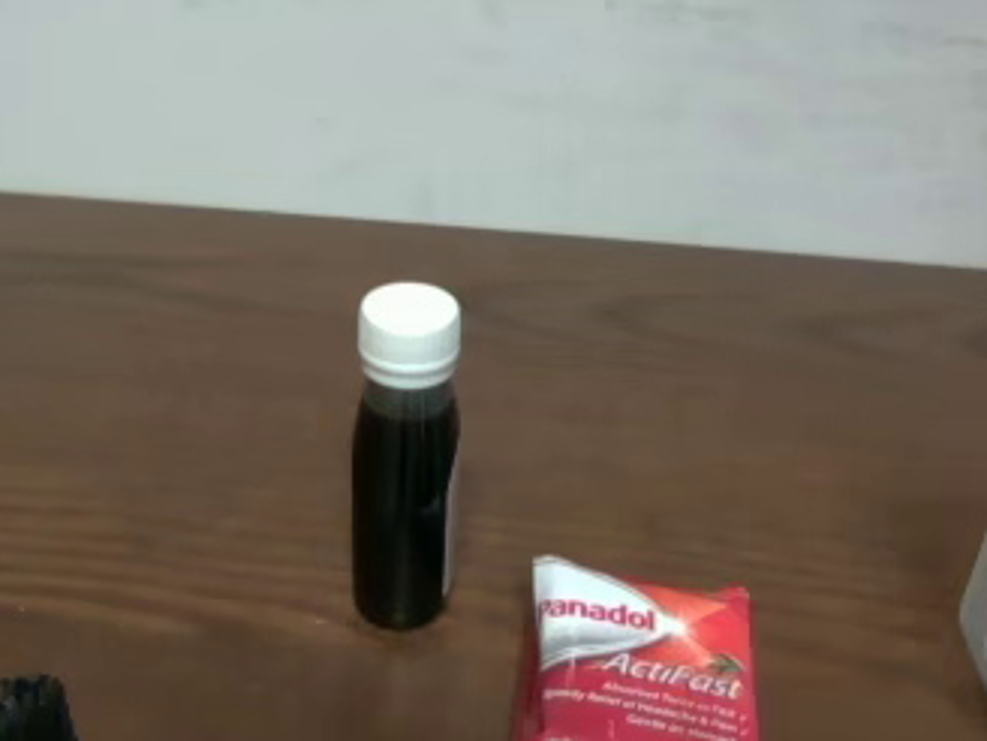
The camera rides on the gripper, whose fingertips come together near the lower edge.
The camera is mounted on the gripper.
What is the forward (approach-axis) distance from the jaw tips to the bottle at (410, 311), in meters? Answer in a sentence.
The approach-axis offset between the TCP and the bottle at (410, 311) is 0.189 metres.
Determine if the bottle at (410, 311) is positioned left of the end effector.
yes
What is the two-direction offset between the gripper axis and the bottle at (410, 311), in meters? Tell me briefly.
Go 0.030 metres to the left and 0.036 metres down.
